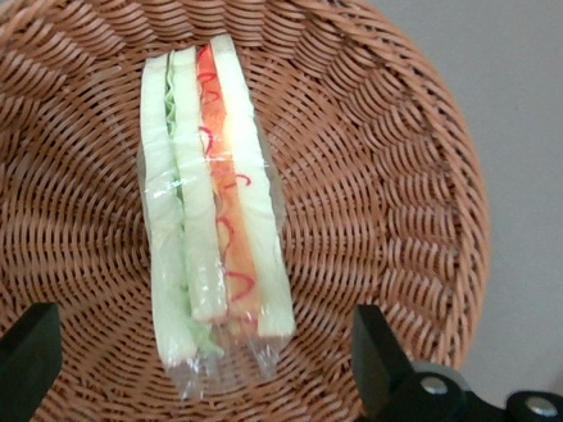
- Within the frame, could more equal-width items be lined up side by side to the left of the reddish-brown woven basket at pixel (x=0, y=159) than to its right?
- No.
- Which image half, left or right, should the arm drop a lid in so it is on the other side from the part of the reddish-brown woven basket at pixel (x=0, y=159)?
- Right.
